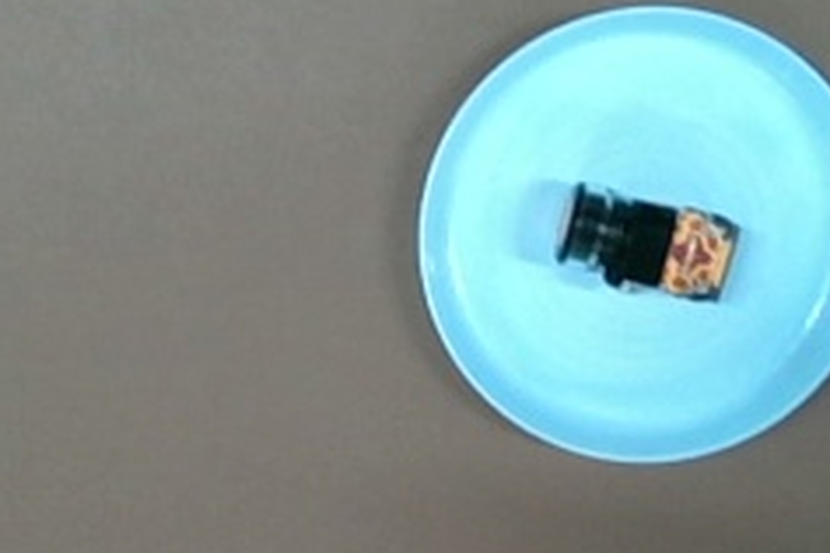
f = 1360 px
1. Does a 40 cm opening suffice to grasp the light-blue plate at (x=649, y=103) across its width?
Yes
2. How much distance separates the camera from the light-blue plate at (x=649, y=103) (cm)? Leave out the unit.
55.4
